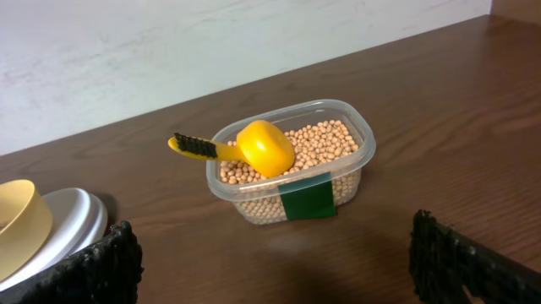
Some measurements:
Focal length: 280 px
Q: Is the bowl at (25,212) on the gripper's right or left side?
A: left
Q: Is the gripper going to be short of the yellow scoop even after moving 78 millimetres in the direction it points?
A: Yes.
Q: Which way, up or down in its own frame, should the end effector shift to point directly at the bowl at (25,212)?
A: down
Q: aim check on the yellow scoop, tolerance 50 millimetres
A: Yes.
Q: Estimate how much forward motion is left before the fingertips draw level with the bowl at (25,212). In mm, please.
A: 139
